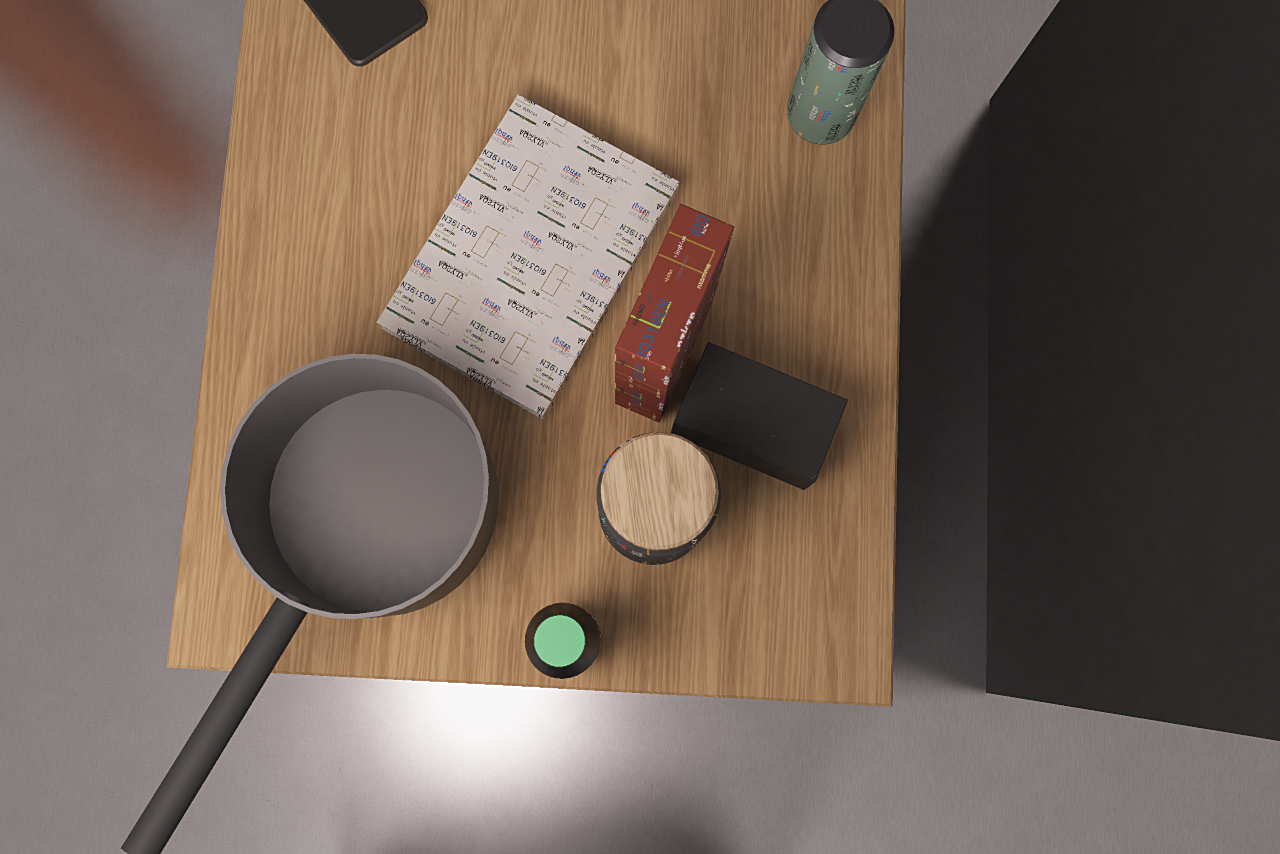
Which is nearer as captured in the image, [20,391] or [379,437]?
[379,437]

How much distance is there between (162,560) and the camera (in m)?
1.56

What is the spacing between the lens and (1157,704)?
106.3cm

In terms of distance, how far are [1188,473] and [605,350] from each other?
1.716 ft

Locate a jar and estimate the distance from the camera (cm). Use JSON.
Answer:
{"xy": [657, 497], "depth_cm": 73.9}

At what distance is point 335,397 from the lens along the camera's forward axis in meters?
0.86

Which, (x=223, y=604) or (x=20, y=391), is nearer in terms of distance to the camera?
(x=223, y=604)

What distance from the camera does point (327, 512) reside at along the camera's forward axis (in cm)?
85.5

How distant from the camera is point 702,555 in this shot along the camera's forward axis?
0.86 meters

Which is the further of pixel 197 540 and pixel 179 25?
pixel 179 25

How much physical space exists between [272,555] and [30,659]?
0.91 m

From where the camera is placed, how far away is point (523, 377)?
859 mm

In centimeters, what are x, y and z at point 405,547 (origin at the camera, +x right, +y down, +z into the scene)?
(-16.6, 8.5, 85.2)

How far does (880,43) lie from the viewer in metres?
0.78

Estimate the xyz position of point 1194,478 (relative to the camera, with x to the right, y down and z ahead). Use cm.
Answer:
(46.8, 4.3, 101.8)

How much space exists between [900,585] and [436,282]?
0.91 metres

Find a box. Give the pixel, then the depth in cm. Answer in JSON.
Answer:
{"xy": [759, 416], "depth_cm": 82.5}

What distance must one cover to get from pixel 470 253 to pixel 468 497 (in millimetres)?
176

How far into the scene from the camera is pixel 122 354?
160.2cm
